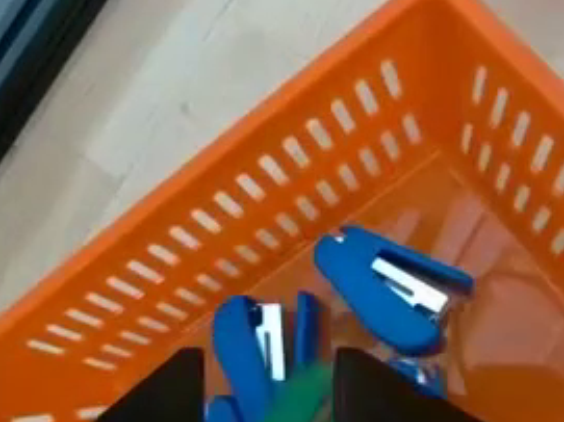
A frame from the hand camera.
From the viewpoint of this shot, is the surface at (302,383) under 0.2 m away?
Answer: Yes.
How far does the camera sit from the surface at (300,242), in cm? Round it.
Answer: Maybe 20 cm.
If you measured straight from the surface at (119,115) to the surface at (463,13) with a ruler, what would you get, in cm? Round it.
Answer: I get 13 cm.
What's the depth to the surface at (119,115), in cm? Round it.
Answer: Looks like 24 cm.
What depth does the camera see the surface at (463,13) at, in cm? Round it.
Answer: Roughly 15 cm from the viewpoint.
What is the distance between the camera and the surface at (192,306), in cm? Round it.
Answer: Maybe 19 cm.
